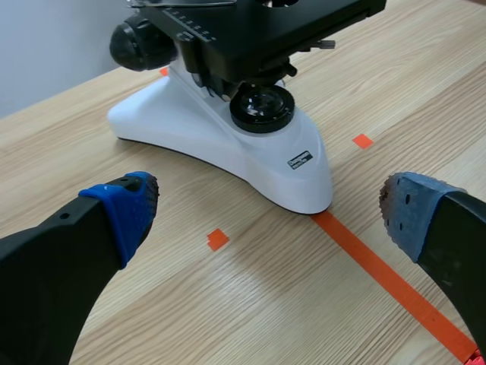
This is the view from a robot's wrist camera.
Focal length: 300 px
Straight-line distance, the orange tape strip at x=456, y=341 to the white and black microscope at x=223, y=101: 298 mm.
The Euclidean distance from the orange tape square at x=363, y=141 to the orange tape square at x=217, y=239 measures 215 mm.
